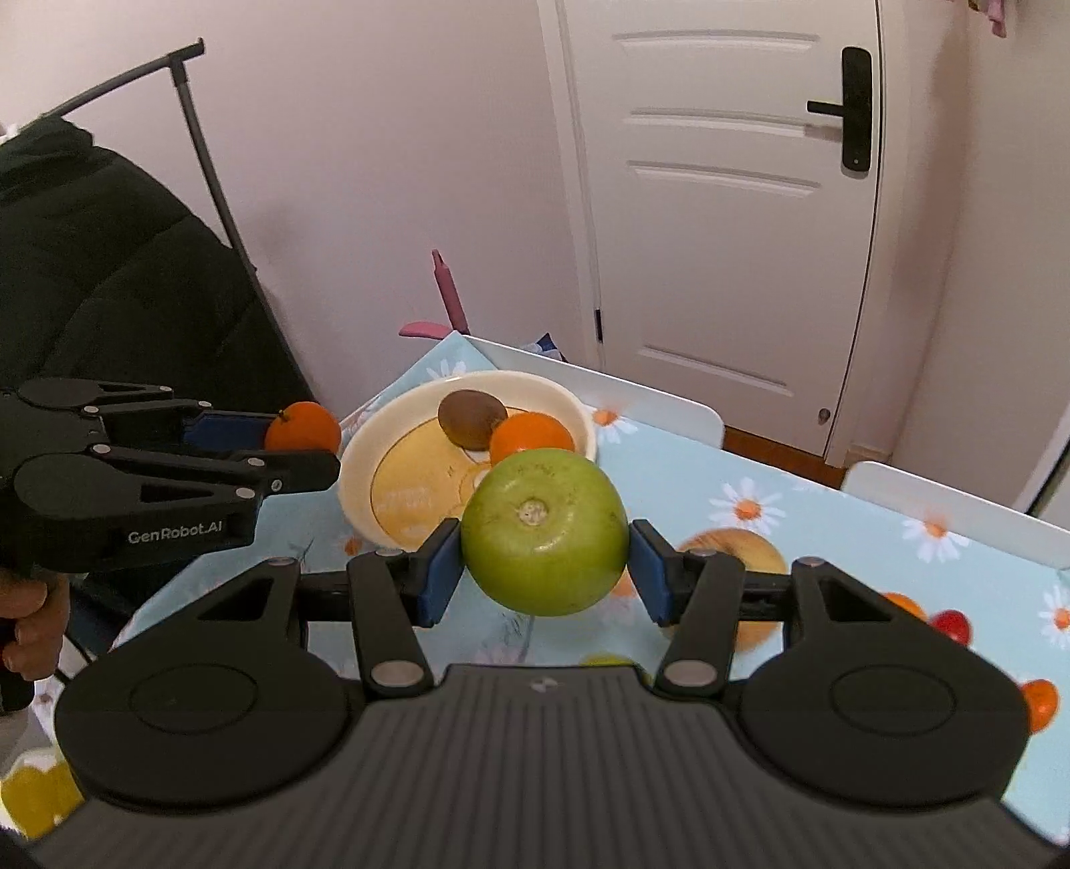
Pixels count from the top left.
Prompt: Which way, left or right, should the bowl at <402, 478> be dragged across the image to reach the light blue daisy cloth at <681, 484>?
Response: right

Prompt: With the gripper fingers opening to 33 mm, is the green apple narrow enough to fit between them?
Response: no

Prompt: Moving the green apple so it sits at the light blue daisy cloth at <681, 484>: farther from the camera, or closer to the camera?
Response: farther

